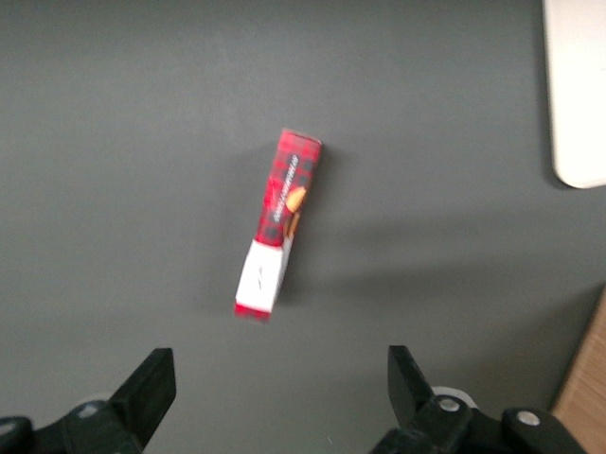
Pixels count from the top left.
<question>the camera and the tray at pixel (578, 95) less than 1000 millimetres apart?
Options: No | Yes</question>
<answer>Yes</answer>
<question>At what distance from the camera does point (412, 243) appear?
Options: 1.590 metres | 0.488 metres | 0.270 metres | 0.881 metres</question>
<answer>0.488 metres</answer>
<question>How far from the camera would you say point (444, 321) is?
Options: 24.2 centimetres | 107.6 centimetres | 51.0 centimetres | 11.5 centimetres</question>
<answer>51.0 centimetres</answer>
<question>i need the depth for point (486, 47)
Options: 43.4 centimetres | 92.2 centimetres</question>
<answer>43.4 centimetres</answer>
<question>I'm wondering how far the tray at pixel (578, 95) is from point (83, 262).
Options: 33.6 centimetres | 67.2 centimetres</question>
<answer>67.2 centimetres</answer>
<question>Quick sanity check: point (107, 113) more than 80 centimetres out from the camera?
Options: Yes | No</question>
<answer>No</answer>
